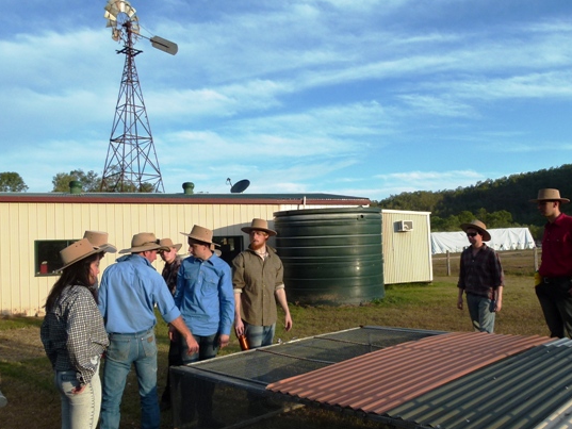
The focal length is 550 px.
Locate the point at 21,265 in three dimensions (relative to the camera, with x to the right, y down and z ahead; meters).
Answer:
(-5.98, 1.16, 12.57)

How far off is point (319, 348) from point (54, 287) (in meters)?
2.59

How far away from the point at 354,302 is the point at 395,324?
2.55m

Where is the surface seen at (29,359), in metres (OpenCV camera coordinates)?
(-3.82, 2.16, 8.22)

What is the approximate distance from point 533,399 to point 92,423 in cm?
263

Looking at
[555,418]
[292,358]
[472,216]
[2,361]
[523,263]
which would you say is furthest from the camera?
[472,216]

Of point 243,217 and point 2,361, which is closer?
point 2,361

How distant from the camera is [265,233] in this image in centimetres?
550

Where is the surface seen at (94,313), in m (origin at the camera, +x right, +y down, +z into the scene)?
(-1.19, 0.61, 3.42)

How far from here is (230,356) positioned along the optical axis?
482cm

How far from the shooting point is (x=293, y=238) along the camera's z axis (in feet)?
42.7

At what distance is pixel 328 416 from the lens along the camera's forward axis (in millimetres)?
4370

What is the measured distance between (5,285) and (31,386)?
6.69 metres

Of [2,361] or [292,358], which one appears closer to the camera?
[292,358]

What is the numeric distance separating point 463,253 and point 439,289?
10304 mm

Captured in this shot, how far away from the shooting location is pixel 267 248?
5.79m

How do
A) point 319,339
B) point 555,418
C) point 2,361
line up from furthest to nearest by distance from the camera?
point 2,361, point 319,339, point 555,418

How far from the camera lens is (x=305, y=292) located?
41.9 feet

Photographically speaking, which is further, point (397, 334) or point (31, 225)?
point (31, 225)

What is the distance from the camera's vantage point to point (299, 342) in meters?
5.38

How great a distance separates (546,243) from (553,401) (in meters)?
3.13

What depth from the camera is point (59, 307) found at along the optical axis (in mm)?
3398

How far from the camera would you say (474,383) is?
322 centimetres
